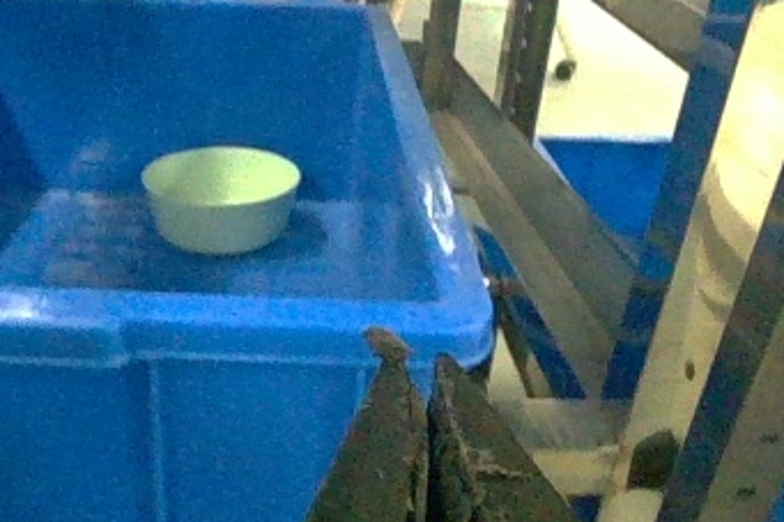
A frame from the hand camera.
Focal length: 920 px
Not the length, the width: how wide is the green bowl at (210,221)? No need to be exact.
To fit around the green bowl at (210,221), the fingers should spread 10 cm.
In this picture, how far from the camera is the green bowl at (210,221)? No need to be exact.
The green bowl at (210,221) sits 65 cm from the camera.
